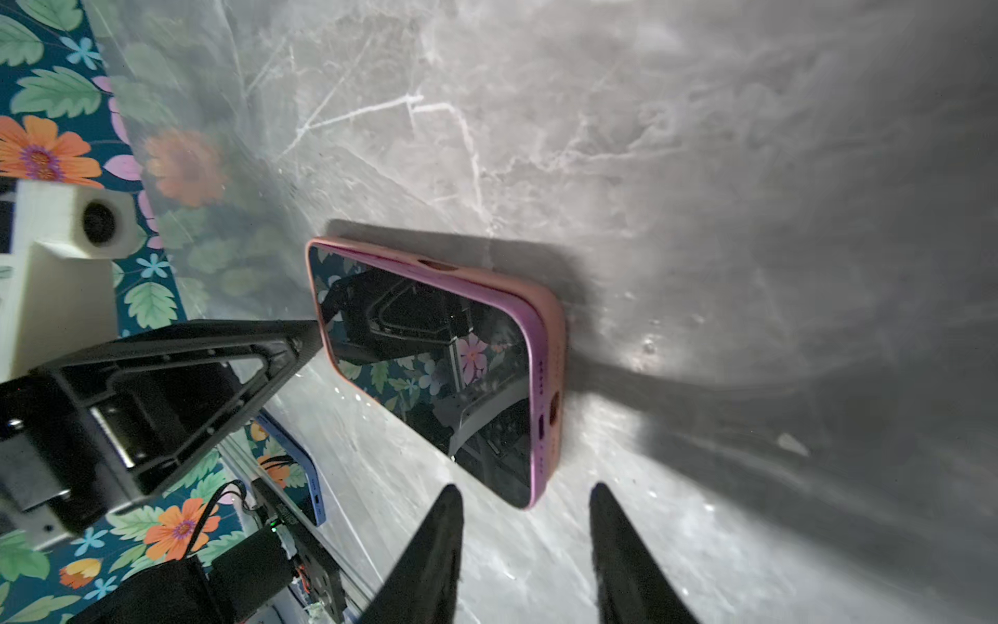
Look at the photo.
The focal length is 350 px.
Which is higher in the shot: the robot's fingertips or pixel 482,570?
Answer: The robot's fingertips
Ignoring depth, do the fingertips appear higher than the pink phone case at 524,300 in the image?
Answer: No
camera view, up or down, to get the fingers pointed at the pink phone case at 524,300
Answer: Up
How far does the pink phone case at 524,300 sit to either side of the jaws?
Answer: 0.3 cm to the right
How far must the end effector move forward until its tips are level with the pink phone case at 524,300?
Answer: 2.8 cm
